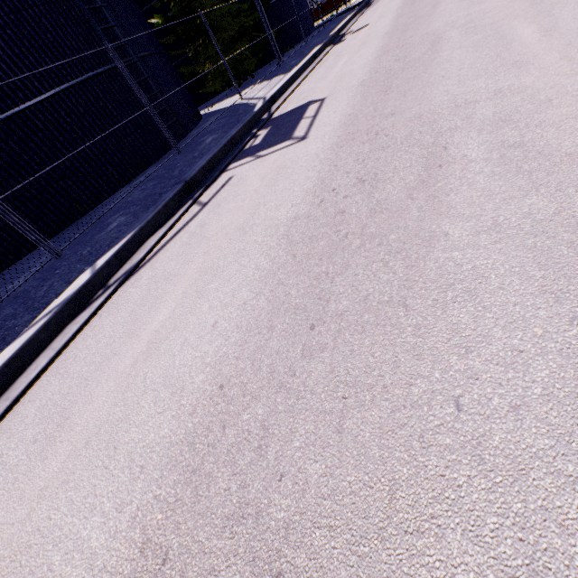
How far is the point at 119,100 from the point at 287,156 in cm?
875

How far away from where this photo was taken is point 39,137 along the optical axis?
840 cm

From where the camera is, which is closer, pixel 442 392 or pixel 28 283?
pixel 442 392

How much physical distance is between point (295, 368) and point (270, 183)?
10.8ft

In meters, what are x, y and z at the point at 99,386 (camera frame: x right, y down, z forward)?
(-1.74, 0.90, 2.66)

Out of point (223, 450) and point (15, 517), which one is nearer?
point (223, 450)

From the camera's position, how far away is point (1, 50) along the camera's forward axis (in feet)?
25.0

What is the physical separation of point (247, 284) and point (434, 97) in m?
3.68

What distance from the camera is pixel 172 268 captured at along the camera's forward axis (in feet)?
12.4

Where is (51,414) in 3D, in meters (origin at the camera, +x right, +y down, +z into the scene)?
(-2.23, 1.17, 2.71)

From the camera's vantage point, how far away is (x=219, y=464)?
1.64 meters

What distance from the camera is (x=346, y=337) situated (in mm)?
1855

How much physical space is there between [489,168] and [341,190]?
138 centimetres

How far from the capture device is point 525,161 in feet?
7.43

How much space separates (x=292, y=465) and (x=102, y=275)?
4.14 metres

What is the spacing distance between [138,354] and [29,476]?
1138 millimetres

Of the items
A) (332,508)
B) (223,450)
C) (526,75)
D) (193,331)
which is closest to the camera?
(332,508)

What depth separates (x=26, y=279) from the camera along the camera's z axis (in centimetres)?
618

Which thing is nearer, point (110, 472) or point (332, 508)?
point (332, 508)

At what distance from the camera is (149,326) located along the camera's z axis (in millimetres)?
3025

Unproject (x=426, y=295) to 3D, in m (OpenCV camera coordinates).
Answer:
(0.86, 0.04, 1.81)

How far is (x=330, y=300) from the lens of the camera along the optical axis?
214 centimetres

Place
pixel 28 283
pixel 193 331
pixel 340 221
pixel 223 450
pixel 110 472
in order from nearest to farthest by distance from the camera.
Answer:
1. pixel 223 450
2. pixel 110 472
3. pixel 193 331
4. pixel 340 221
5. pixel 28 283
